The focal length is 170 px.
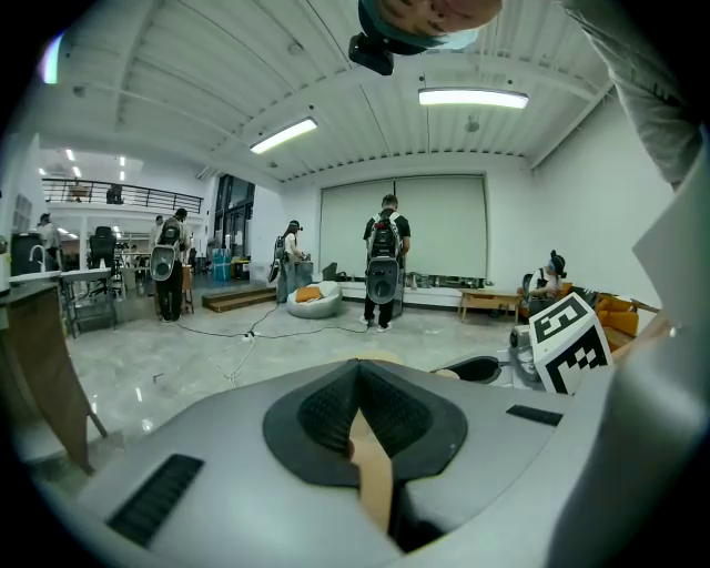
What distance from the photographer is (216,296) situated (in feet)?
8.676

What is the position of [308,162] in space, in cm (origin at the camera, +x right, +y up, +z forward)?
(-101.5, 257.2, 319.7)

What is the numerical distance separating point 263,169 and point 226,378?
13.950ft

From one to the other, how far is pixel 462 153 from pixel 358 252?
298.0 cm

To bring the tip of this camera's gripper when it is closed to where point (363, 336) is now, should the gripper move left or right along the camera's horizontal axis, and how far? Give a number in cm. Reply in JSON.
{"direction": "right", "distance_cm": 9.0}

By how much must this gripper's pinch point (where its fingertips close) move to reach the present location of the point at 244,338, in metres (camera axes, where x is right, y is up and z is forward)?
(-1.243, -0.622, 1.509)

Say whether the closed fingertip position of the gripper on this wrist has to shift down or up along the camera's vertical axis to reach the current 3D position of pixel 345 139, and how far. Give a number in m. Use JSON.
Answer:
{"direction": "up", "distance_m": 2.552}

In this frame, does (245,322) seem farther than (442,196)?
No

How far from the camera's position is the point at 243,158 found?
268.2 cm

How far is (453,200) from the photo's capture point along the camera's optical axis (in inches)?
112.27

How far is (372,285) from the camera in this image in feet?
6.293

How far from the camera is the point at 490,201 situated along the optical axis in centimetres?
243.3

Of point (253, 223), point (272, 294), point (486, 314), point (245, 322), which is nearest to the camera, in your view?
point (245, 322)

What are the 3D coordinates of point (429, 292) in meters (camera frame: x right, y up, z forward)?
(1.439, -0.261, 3.051)

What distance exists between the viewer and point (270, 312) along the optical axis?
268.5cm

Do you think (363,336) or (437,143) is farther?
(437,143)

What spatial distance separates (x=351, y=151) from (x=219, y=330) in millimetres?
3766

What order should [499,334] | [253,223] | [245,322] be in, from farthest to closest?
1. [253,223]
2. [245,322]
3. [499,334]

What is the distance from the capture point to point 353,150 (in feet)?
9.252

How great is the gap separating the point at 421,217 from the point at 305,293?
103.80 inches

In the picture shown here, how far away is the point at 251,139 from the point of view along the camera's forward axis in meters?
2.133

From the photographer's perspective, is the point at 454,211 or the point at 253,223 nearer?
the point at 454,211

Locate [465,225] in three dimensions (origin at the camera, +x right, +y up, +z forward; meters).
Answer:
(2.133, 1.026, 2.817)

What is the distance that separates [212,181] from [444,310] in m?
8.694

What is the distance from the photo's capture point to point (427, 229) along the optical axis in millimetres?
3109

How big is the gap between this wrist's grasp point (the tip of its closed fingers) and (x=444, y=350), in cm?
182.2

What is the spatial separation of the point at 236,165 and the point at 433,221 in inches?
171.19
